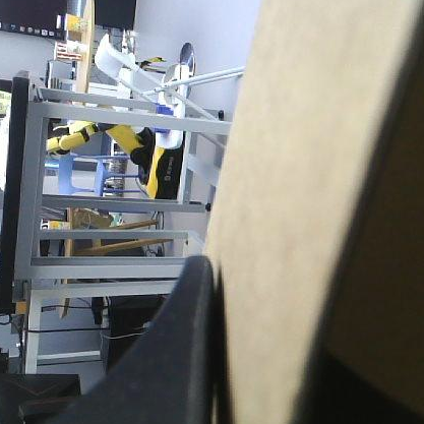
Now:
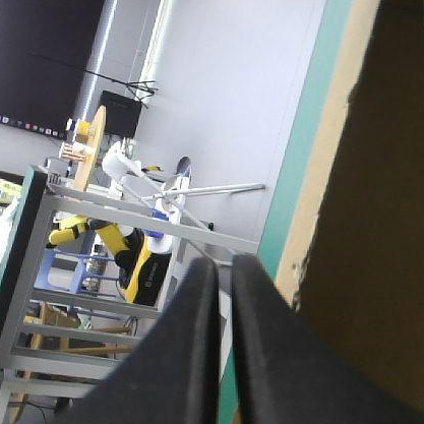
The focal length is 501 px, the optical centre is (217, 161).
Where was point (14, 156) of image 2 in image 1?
[15, 62]
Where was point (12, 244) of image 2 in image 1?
[8, 157]
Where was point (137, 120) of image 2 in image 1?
[134, 9]
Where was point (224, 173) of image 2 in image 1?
[228, 56]
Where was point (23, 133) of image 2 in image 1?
[20, 37]
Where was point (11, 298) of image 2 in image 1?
[18, 212]
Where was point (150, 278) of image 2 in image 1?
[168, 172]
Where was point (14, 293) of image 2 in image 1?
[20, 206]
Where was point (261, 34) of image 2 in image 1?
out of view
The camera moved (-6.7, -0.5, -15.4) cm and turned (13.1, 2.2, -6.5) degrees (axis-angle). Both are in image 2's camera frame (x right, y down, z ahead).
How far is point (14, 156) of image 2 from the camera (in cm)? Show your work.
Same point in image 1: (15, 62)
Lens distortion: small
Corrected for the turn = (15, 62) rotated by (-13.1, -2.2, 6.5) degrees = (3, 154)
Parallax in x = 3 - 14 = -11 px
Pixels from centre = 3 - 217 = -214 px
Depth = (focal length * move right - pixels from centre * move ahead) / parallax = (501 * (-6.7) - (-214) * (-15.4)) / (-11) = (-3356.7 - 3295.6) / (-11) = -6652.3 / (-11) = 604.8 cm
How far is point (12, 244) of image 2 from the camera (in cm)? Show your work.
Same point in image 1: (8, 157)
Lens distortion: small
Corrected for the turn = (8, 157) rotated by (-13.1, -2.2, 6.5) degrees = (-24, 248)
Parallax in x = -24 - 12 = -36 px
Pixels from centre = -24 - 217 = -241 px
Depth = (focal length * move right - pixels from centre * move ahead) / parallax = (501 * (-6.7) - (-241) * (-15.4)) / (-36) = (-3356.7 - 3711.4) / (-36) = -7068.1 / (-36) = 196.3 cm
